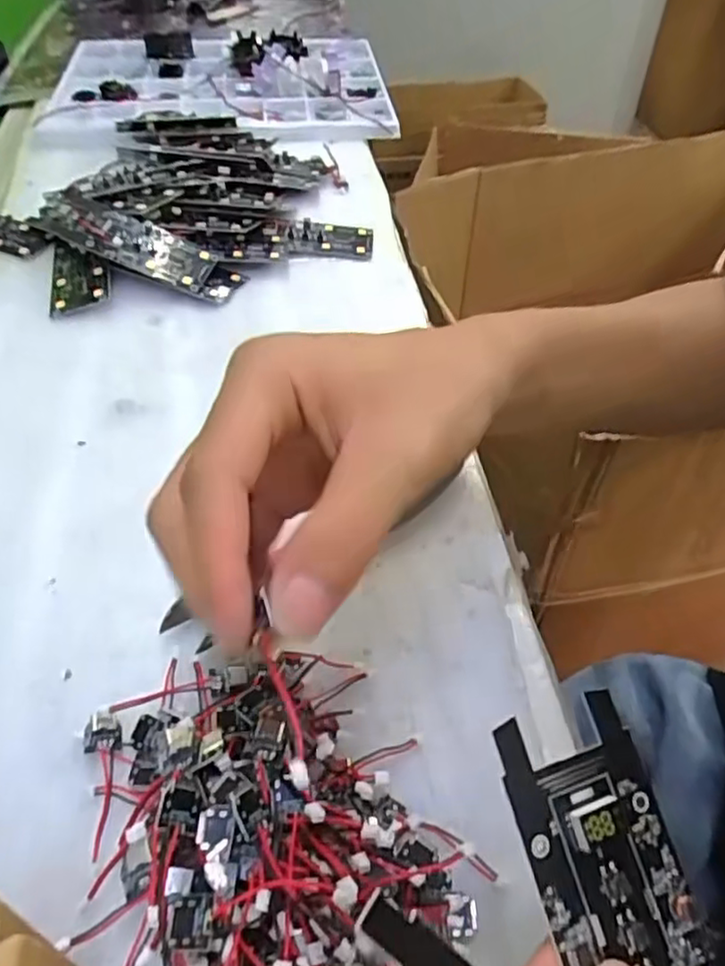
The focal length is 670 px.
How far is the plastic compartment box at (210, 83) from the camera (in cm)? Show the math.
Edges: (54, 90), (387, 87)
True size ≈ 32.2 cm
Size in the image = sqrt((387 - 54)^2 + (90 - 87)^2) = 333 px
Depth = focal length * true size / size in the image = 670 * 32.2 / 333 = 64.8 cm
